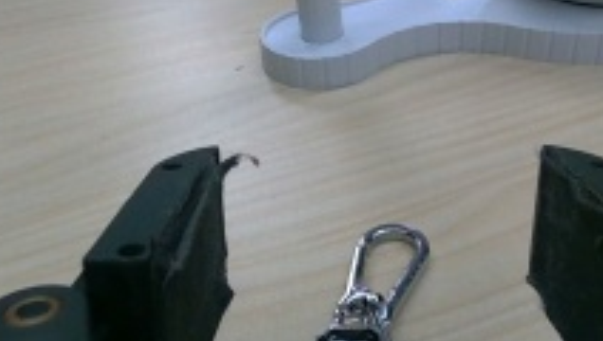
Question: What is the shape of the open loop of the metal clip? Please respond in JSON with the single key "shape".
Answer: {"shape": "elongated oval"}

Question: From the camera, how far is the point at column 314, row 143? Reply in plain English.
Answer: About 9.6 inches.

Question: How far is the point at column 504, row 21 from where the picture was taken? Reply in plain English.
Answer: Maybe 10.9 inches.

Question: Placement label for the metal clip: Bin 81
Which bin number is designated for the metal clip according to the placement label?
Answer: The metal clip is designated for bin 81.

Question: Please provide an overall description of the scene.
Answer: The dark jaws of a gripper are visible at the left and right sides of the view, above a light wood-grain surface. A shiny metal clip lies on the surface near the bottom centre. A pale object with a curved base and an upright post stands in the background.

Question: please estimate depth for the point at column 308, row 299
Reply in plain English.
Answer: I'd say 7.3 inches.

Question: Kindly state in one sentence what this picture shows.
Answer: The picture shows a silver-coloured metal clip on a light wooden-looking surface, between the open dark jaws of a gripper, with a pale curved object behind.

